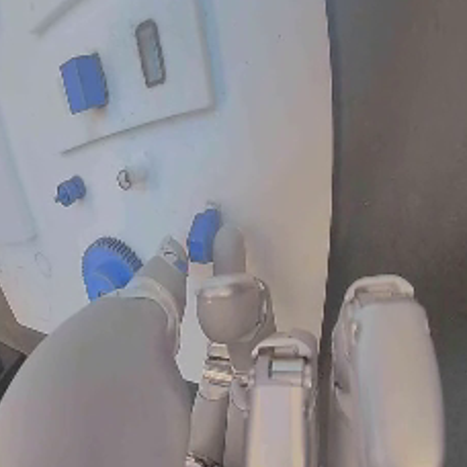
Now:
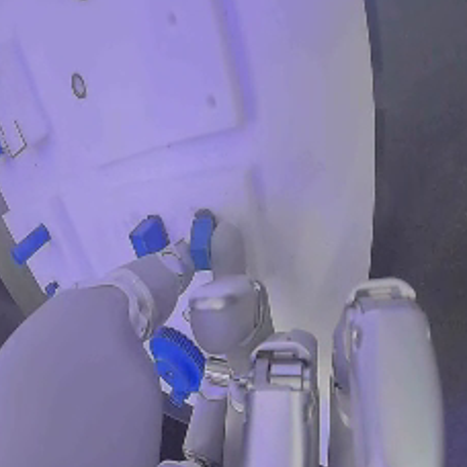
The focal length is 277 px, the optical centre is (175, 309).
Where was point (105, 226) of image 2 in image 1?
[38, 111]
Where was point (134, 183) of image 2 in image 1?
[73, 37]
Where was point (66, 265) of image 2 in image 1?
out of view
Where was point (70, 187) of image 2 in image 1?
[8, 77]
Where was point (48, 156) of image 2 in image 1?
out of view
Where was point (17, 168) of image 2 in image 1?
out of view
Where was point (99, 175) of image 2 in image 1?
[39, 46]
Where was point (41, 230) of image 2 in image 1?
out of view
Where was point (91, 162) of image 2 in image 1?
[32, 29]
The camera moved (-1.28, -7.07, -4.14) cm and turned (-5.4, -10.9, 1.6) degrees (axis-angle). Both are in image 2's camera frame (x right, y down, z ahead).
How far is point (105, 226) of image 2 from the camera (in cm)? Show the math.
Match in image 1: (38, 111)
Lens distortion: too large to triangulate
Depth by eye ≈ 20.3 cm
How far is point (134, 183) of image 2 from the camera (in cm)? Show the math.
Match in image 1: (73, 37)
Lens distortion: too large to triangulate
Depth by eye ≈ 15.8 cm
